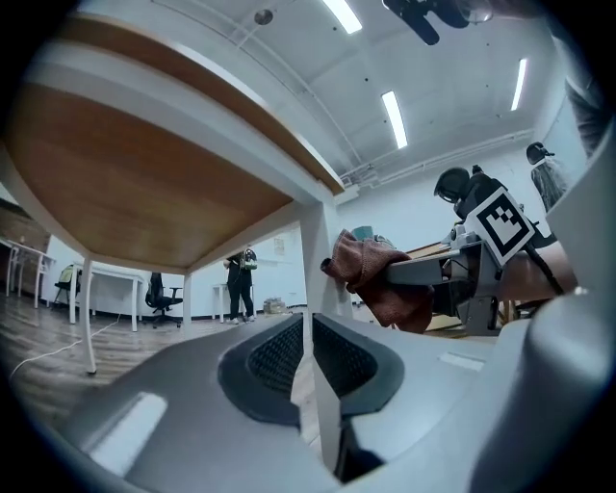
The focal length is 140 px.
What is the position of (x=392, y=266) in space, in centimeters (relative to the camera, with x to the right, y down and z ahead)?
(10.8, 2.8, 16.7)

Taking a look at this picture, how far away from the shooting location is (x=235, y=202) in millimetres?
267

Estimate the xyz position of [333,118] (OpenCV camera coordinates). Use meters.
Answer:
(0.495, -2.321, 2.182)

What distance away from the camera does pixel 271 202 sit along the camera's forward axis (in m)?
0.28

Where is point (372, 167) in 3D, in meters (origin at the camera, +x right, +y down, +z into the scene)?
(1.389, -1.640, 2.736)

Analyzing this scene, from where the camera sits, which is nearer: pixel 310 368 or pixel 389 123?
pixel 310 368

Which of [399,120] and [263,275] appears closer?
[399,120]

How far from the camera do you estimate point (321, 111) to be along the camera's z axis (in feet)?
7.08

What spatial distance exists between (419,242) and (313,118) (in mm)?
3409

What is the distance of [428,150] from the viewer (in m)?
2.70

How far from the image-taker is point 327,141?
8.714 ft

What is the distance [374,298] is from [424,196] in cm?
402.5

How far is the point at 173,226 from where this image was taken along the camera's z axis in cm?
31.8

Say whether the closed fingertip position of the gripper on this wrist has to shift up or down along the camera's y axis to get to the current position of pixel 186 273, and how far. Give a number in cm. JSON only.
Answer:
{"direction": "down", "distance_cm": 15.7}

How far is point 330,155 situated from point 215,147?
367.7cm

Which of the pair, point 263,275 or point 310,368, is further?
point 263,275

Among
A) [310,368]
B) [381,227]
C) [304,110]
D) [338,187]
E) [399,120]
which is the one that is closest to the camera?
[338,187]

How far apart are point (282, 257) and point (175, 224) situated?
13.988 feet

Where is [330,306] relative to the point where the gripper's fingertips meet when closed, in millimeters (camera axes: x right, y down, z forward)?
(23, 28, 67)

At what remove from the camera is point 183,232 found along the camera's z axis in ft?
1.17

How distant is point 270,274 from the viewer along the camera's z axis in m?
4.04

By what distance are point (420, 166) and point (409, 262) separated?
3.93 metres

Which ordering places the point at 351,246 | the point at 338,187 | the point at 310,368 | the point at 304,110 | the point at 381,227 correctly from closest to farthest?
1. the point at 351,246
2. the point at 338,187
3. the point at 310,368
4. the point at 304,110
5. the point at 381,227

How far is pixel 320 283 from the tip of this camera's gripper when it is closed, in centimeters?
8.4

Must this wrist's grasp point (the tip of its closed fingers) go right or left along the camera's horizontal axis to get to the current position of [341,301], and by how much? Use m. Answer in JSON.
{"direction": "right", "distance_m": 0.037}

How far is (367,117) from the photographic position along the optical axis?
229.6cm

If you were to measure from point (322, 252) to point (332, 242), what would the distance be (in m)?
0.02
